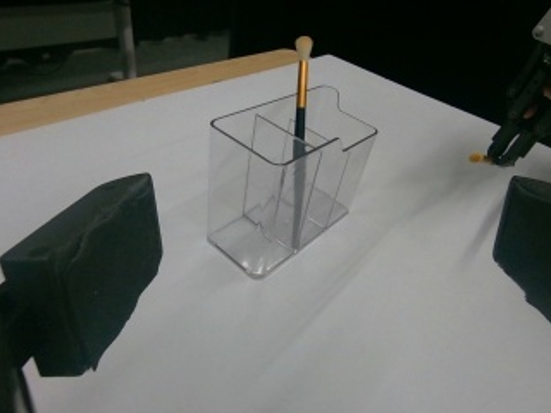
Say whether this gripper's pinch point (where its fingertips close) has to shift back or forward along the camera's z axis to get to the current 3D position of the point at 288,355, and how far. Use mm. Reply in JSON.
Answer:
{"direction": "forward", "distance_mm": 122}

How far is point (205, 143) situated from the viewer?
409 mm

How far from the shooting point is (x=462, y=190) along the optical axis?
41.1cm

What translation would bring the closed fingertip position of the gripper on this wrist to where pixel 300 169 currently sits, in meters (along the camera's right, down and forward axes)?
(-0.002, -0.025, 0.118)

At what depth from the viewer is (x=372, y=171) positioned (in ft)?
1.37

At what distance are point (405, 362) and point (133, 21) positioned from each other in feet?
8.57

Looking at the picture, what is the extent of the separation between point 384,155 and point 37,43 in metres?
1.70

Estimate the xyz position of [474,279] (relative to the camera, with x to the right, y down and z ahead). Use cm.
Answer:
(16.8, 6.2, 30.4)

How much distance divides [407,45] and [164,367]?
98.0cm

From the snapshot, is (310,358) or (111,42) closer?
(310,358)

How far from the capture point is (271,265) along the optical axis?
0.28m

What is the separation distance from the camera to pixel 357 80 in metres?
0.64

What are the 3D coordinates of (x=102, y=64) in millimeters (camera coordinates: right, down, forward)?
(-943, -778, 2107)

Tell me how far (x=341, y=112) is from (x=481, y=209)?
199 mm

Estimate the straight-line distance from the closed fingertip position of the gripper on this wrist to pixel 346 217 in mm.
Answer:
239

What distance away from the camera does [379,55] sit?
40.13 inches

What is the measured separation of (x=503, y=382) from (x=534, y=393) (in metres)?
0.02

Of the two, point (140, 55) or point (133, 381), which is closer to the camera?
point (133, 381)

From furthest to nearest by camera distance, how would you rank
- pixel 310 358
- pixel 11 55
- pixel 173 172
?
1. pixel 11 55
2. pixel 173 172
3. pixel 310 358

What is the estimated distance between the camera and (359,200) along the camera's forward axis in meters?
0.37

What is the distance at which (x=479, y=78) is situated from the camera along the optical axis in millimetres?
832

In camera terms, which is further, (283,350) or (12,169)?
(12,169)

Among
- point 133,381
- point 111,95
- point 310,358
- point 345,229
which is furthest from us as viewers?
point 111,95

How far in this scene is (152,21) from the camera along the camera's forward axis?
2.42 meters

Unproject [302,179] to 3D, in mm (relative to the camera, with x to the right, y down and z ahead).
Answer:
(17, -17, 238)

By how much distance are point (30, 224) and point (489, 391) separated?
33.9 cm

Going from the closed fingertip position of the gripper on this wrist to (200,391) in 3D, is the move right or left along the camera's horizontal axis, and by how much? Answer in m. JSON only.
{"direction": "left", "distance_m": 0.059}
